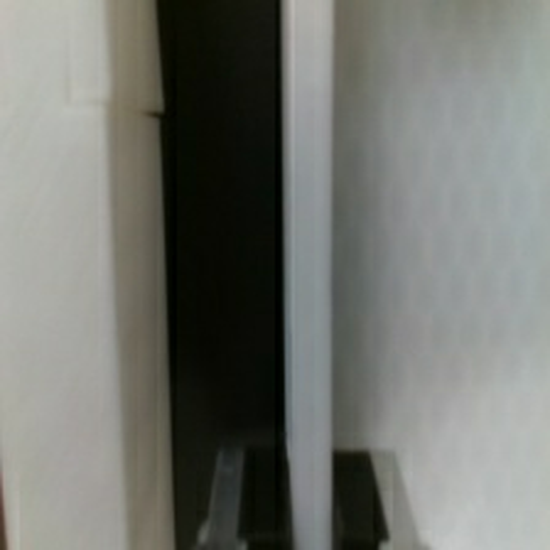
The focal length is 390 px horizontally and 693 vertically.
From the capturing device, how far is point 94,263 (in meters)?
0.061

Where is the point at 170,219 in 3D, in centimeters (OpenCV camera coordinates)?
(-2.5, -0.7, 9.0)

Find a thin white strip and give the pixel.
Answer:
[308, 246]

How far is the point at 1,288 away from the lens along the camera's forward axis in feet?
0.197

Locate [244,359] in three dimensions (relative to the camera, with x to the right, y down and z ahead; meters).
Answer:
(-0.008, 0.012, 0.095)

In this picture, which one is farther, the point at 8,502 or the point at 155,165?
the point at 155,165

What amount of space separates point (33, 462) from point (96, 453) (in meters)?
0.010

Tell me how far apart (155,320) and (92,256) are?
0.025 metres

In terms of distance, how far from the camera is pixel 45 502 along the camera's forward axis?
6.4 centimetres

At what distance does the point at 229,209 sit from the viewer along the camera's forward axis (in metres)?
0.090

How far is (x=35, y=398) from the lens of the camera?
0.062 meters

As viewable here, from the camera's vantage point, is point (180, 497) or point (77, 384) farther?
point (180, 497)

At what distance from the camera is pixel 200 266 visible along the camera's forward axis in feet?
0.300

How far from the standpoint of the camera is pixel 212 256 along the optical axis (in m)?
0.091

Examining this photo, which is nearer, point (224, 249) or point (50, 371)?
point (50, 371)

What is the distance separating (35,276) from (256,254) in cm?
4.5

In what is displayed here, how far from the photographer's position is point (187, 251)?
91 mm

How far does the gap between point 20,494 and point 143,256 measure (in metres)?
0.030
